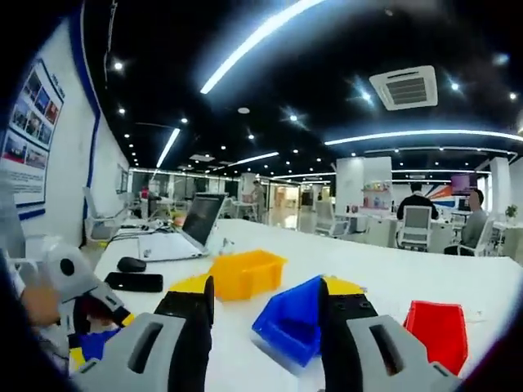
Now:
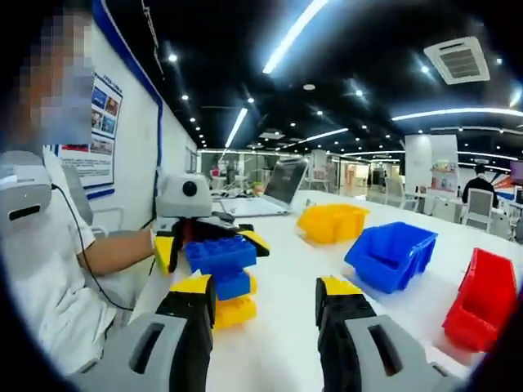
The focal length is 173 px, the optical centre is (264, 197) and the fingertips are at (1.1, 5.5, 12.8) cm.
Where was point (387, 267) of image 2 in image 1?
[299, 342]
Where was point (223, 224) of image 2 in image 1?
[109, 303]
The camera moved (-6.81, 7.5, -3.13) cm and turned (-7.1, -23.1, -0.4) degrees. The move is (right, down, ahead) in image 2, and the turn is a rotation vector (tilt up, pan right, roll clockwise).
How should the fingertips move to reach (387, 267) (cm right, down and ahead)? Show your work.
Match in image 1: (299, 342)
Lens distortion: too large to triangulate
Estimated depth ~ 18.7 cm
Right of the camera ~ 17.7 cm
Down from the camera ~ 10.1 cm
Offset = (right, down, depth) - fingertips = (17.7, 10.1, 18.7) - (1.1, 5.5, 12.8) = (16.6, 4.6, 5.9) cm
Would the fingertips close on that exact spot? no
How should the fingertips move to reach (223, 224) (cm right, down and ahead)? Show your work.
Match in image 1: (109, 303)
Lens distortion: too large to triangulate
Estimated depth ~ 22.4 cm
Right of the camera ~ -5.5 cm
Down from the camera ~ 3.7 cm
Offset = (right, down, depth) - fingertips = (-5.5, 3.7, 22.4) - (1.1, 5.5, 12.8) = (-6.6, -1.8, 9.6) cm
Would the fingertips close on that exact spot? no
